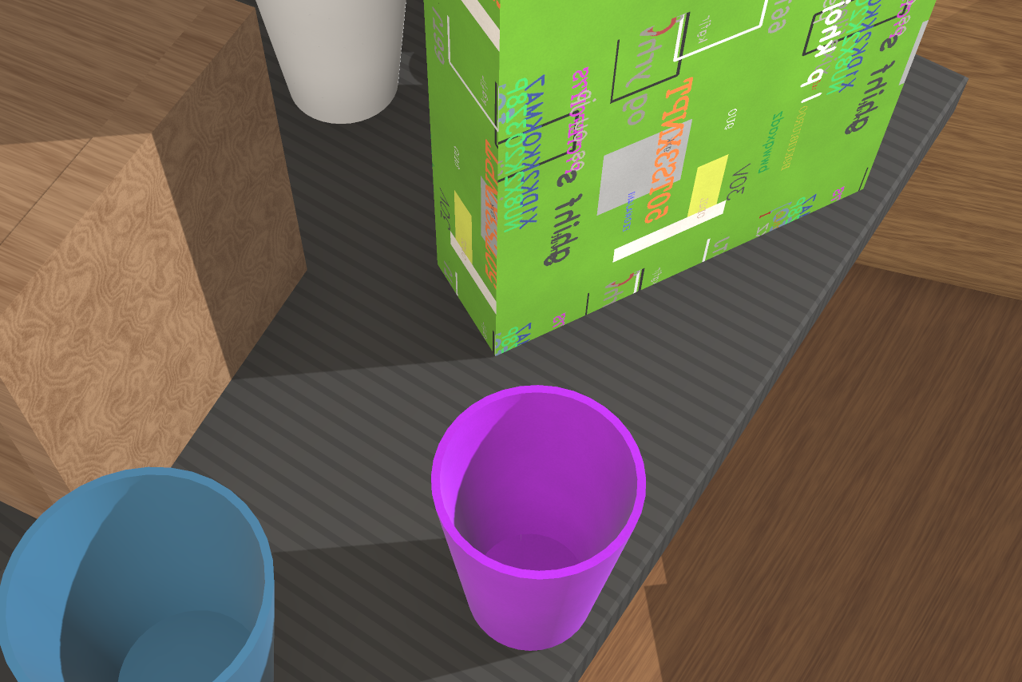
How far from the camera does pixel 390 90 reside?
0.665 m

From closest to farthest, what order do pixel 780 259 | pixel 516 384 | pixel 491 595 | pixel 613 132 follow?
pixel 491 595
pixel 613 132
pixel 516 384
pixel 780 259

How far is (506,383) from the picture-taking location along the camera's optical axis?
58.6cm

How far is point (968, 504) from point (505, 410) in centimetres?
114.2

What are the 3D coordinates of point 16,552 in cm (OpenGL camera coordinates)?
(-16.4, -7.0, -43.4)

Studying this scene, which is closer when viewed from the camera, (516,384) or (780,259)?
(516,384)

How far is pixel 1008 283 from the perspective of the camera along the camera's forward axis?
1.604 meters

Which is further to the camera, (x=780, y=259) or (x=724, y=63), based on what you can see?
(x=780, y=259)

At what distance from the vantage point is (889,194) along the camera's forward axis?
64.9cm

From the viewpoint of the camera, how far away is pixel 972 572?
1430 millimetres

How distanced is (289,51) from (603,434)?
0.884 ft

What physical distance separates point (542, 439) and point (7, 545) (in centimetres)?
23.1

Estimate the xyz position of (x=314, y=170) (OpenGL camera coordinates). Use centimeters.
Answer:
(-9.8, 8.5, -64.9)

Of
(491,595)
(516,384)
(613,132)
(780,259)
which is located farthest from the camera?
(780,259)

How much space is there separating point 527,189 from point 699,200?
0.349ft

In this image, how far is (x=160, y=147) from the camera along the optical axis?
454 mm

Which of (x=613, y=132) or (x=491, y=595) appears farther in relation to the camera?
(x=613, y=132)

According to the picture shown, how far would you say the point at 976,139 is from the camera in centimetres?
142.2

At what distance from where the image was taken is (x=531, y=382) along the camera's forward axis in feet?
1.923

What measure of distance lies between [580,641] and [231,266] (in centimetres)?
21.0

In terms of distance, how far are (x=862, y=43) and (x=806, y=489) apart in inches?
39.48

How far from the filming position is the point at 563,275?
1.856ft

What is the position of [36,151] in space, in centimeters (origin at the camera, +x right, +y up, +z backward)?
(-16.0, 6.4, -44.0)
